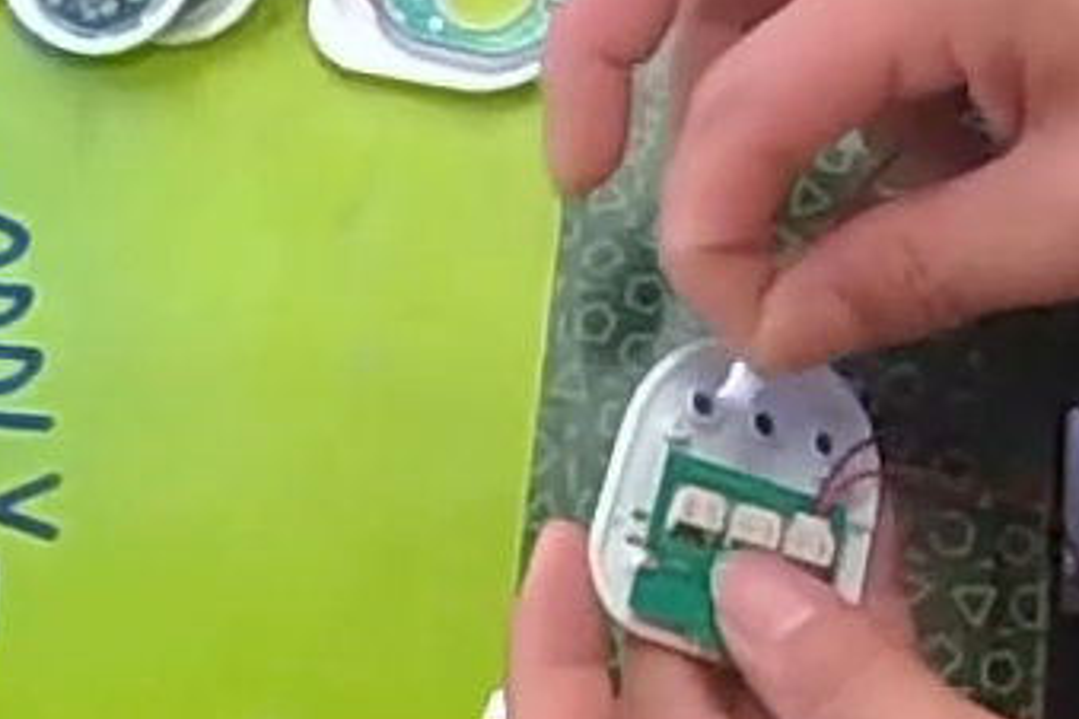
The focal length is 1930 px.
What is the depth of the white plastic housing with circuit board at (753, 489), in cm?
33.8
